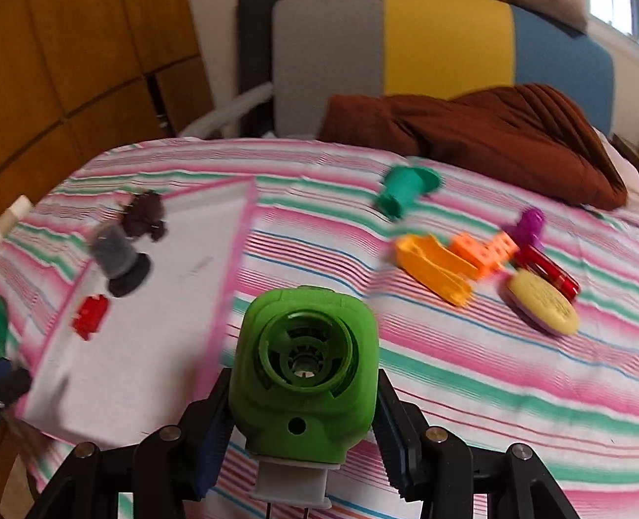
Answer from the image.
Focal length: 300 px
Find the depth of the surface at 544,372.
Its depth is about 169 millimetres.
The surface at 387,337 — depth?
Estimated at 202 millimetres.
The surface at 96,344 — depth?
Around 214 millimetres.
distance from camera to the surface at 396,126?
About 407 millimetres.
